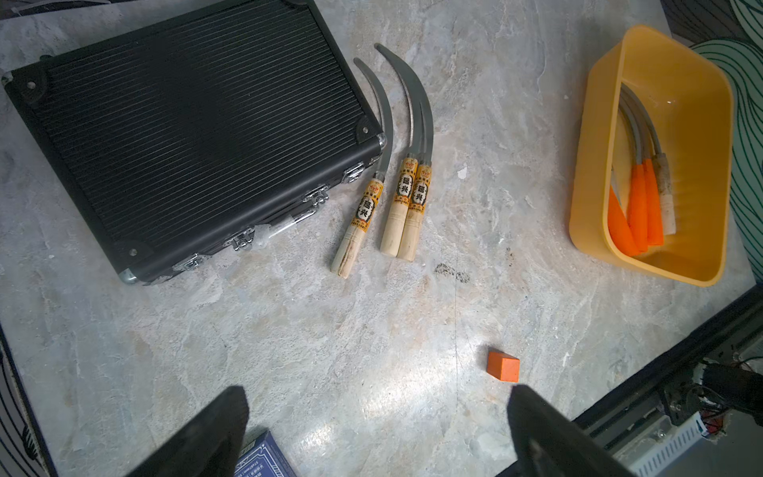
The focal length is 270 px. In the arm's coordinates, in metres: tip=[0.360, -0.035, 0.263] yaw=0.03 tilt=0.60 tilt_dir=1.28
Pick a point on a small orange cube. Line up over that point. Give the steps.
Small orange cube: pixel (502, 363)
Spot straight below the gripper: (334, 304)
Offset right in the image ≈ 0.227 m
Offset up in the image ≈ -0.078 m
Image right, in the arm's axes = (cos(yaw), sin(yaw)) = (cos(0.03), sin(0.03)) = (1.000, 0.030)
Image up, in the arm's axes = (-sin(yaw), cos(yaw)) = (-0.030, 1.000)
Move = offset right × image right + offset up × image up = 0.227 × (1.000, 0.030) + (-0.078) × (-0.030, 1.000) = (0.229, -0.071) m
Goal = tip + move = (0.360, -0.035) + (0.229, -0.071) = (0.589, -0.106) m
Distance to move = √(0.229² + (-0.071)²) = 0.240 m
Lined up before moving (within 0.02 m)? 0.240 ≥ 0.02, so no
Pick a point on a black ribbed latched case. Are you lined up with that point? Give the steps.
Black ribbed latched case: pixel (192, 123)
Spot straight below the gripper: (334, 304)
Offset right in the image ≈ -0.147 m
Offset up in the image ≈ 0.178 m
Image right, in the arm's axes = (cos(yaw), sin(yaw)) = (cos(0.03), sin(0.03)) = (1.000, 0.030)
Image up, in the arm's axes = (-sin(yaw), cos(yaw)) = (-0.030, 1.000)
Move = offset right × image right + offset up × image up = -0.147 × (1.000, 0.030) + 0.178 × (-0.030, 1.000) = (-0.152, 0.174) m
Goal = tip + move = (0.360, -0.035) + (-0.152, 0.174) = (0.208, 0.139) m
Distance to move = √((-0.152)² + 0.174²) = 0.231 m
Lined up (within 0.02 m)? 0.231 ≥ 0.02, so no
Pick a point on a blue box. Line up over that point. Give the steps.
Blue box: pixel (260, 461)
Spot straight below the gripper: (334, 304)
Offset right in the image ≈ -0.081 m
Offset up in the image ≈ -0.157 m
Image right, in the arm's axes = (cos(yaw), sin(yaw)) = (cos(0.03), sin(0.03)) = (1.000, 0.030)
Image up, in the arm's axes = (-sin(yaw), cos(yaw)) = (-0.030, 1.000)
Move = offset right × image right + offset up × image up = -0.081 × (1.000, 0.030) + (-0.157) × (-0.030, 1.000) = (-0.076, -0.159) m
Goal = tip + move = (0.360, -0.035) + (-0.076, -0.159) = (0.284, -0.194) m
Distance to move = √((-0.076)² + (-0.159)²) = 0.176 m
Lined up before moving (within 0.02 m)? 0.176 ≥ 0.02, so no
